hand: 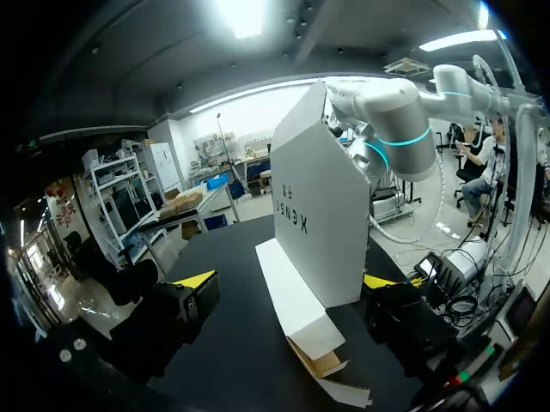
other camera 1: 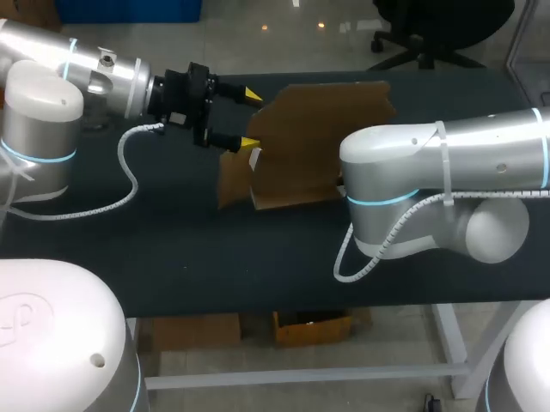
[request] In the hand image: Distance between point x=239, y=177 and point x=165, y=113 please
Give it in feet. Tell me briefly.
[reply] Around 9.1 ft, point to point.
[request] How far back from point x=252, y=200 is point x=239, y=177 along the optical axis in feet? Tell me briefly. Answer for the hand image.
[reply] About 2.0 ft further away.
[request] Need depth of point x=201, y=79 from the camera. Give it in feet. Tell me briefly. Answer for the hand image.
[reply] 10.6 ft, roughly.
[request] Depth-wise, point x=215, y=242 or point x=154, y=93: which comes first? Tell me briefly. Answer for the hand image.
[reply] Going with point x=215, y=242.
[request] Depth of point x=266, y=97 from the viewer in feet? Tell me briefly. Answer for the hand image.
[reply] Somewhere near 13.0 ft.
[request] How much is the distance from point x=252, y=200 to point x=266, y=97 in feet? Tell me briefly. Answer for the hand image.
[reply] I get 9.0 ft.
